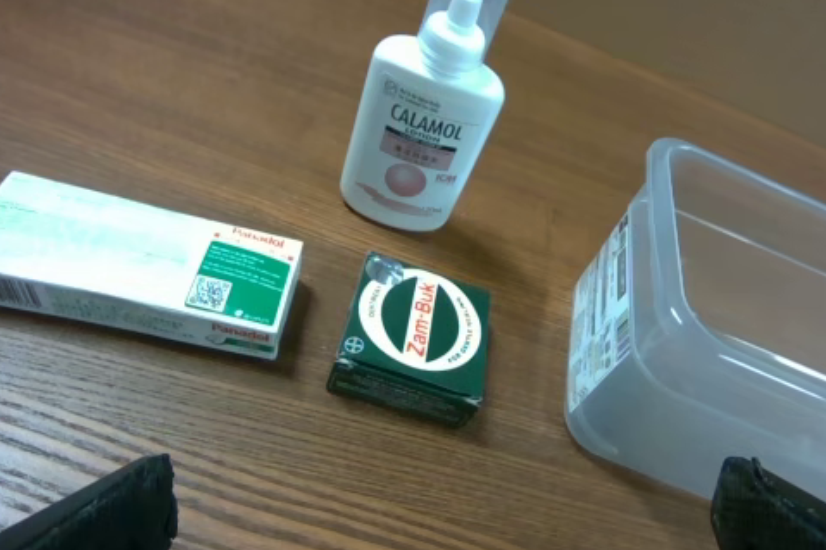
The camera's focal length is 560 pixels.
Work out whether the Calamol bottle or the white-and-green carton at 73,252 is the more distant one. The Calamol bottle.
Which one is more distant from the lens: the container at 785,340 or the small green Zam-Buk box? The container.
Ignore everything else; how wide is the small green Zam-Buk box (m)? 0.060 m.
